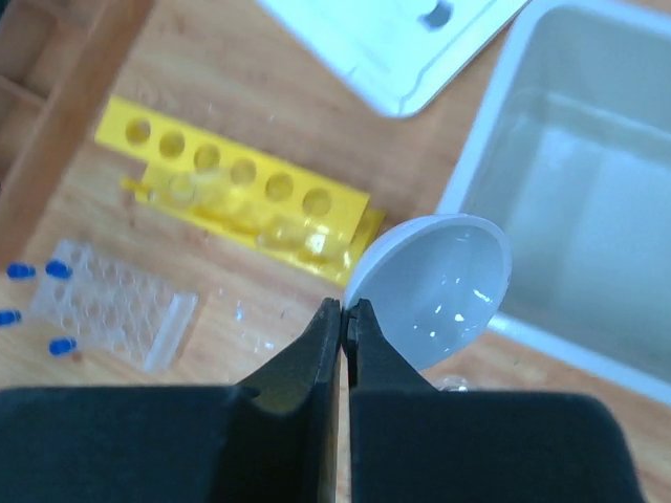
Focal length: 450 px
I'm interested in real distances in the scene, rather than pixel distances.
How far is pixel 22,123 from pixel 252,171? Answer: About 30.7 cm apart.
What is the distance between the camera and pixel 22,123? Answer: 49.1 cm from the camera.
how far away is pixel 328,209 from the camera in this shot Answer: It's about 34.1 cm away.
